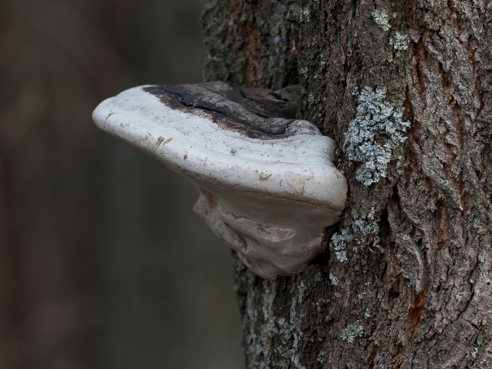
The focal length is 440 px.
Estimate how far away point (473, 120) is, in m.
0.238
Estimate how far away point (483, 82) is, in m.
0.235
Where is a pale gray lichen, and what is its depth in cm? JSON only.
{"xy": [367, 130], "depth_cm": 25.5}
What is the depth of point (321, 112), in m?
0.286
